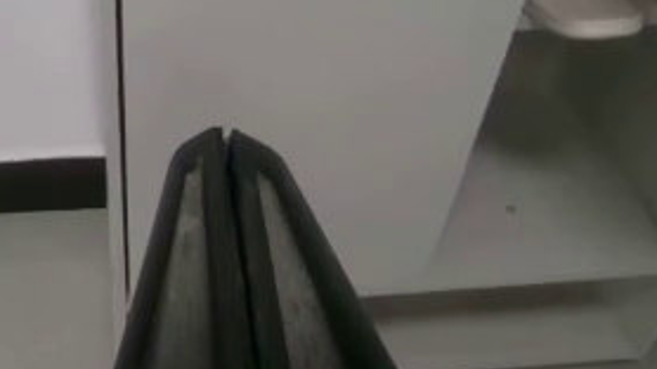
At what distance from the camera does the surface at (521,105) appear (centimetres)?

97.8 centimetres

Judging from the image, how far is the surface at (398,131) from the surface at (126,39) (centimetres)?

22.5 centimetres

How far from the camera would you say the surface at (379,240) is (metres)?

0.685 metres

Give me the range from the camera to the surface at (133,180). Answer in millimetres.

560 millimetres

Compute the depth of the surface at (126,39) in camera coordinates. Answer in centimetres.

48.1 centimetres

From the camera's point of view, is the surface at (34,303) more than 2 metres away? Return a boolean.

false

